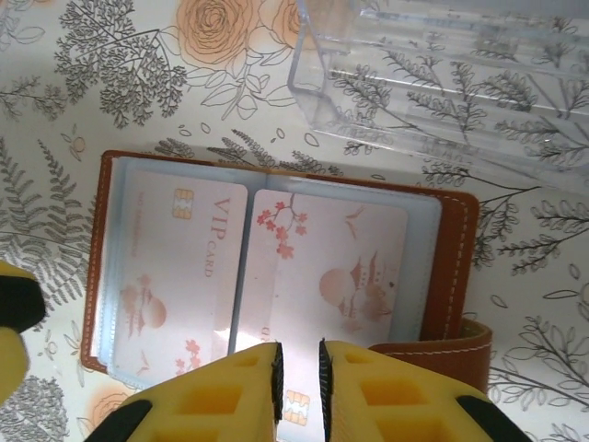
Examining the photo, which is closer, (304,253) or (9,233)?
(304,253)

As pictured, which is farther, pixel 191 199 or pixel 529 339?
pixel 191 199

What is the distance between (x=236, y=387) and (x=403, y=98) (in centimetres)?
10.8

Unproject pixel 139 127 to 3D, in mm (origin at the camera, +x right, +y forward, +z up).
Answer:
(-72, 164, 43)

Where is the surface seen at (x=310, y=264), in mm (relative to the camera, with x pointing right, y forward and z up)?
(5, 125, -15)

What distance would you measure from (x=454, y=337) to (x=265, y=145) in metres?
0.10

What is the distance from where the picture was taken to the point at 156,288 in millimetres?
145

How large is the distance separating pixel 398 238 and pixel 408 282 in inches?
0.57

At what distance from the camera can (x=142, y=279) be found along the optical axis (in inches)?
5.80

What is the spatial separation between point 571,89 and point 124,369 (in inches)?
7.69

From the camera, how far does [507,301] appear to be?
0.12 m

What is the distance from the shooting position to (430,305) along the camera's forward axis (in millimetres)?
120

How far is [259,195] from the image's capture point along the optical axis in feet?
0.43

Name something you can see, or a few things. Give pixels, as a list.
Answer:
- clear tray (442, 83)

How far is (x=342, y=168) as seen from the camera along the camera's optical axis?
135 millimetres

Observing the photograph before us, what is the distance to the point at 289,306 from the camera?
12.7 cm

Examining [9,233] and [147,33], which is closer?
[147,33]

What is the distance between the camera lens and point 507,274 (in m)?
0.12
